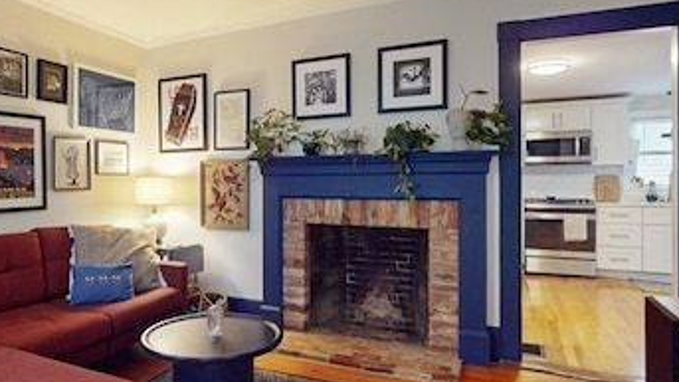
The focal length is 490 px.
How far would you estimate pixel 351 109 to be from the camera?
3.69 meters

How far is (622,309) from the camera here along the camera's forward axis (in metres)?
4.83

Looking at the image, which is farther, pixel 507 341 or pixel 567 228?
pixel 567 228

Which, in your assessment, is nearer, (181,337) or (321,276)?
(181,337)

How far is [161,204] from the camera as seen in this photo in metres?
4.17

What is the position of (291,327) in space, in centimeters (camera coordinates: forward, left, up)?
(374, 39, -104)

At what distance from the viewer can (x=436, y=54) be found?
3.47m

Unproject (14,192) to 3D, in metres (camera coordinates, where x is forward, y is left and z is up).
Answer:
(3.05, 2.21, -0.01)

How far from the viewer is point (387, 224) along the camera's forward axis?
3.56m

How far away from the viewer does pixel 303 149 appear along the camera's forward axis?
3.72m

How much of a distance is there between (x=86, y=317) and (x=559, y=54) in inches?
173

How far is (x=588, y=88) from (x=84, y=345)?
6157 mm

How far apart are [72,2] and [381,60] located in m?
2.31

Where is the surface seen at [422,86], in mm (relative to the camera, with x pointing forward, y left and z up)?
(3499, -544, 731)

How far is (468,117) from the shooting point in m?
3.28

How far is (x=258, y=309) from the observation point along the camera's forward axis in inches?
156

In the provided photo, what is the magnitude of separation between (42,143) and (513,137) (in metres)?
3.23

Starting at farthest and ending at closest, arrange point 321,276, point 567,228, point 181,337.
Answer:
point 567,228, point 321,276, point 181,337

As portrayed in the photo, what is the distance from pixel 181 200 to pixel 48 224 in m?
1.13

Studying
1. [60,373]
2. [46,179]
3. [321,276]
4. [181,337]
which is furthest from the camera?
[321,276]

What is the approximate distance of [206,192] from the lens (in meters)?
4.07

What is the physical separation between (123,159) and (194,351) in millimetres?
2443
